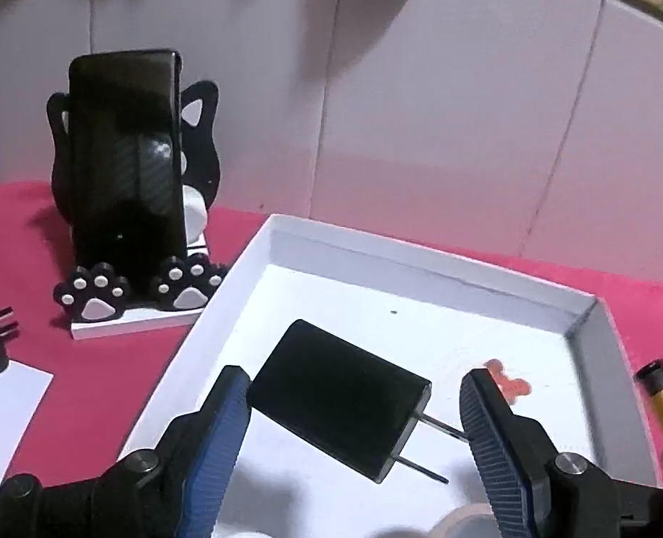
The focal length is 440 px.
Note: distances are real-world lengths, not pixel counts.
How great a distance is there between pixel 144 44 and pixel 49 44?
0.095 metres

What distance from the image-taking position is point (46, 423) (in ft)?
0.629

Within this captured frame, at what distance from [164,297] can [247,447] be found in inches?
3.92

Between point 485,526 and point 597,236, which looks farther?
point 597,236

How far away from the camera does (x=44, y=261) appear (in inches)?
11.22

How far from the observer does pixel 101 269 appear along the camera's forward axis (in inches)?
8.79

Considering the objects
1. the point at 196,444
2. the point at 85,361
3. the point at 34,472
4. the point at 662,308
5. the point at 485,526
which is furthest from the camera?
the point at 662,308

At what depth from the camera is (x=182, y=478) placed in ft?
0.234

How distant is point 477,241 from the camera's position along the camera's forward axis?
0.379m

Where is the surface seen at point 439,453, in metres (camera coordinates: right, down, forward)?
(0.057, 0.099, 0.218)

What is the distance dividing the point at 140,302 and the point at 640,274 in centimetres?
45.9

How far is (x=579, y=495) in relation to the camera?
6.1 centimetres

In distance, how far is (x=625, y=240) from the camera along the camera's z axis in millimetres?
366

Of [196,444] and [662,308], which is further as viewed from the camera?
[662,308]

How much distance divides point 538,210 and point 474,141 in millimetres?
89

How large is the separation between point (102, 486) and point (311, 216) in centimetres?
32.0

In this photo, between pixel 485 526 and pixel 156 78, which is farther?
pixel 156 78

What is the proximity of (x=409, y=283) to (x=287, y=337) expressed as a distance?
0.666ft

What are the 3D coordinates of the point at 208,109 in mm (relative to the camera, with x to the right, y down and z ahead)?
(-83, -107, 278)

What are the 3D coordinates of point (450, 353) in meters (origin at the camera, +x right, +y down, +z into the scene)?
(0.077, 0.055, 0.277)

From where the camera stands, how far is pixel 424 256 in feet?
0.983

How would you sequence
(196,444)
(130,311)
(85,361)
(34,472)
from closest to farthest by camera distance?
1. (196,444)
2. (34,472)
3. (85,361)
4. (130,311)

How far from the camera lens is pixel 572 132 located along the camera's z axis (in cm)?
31.2
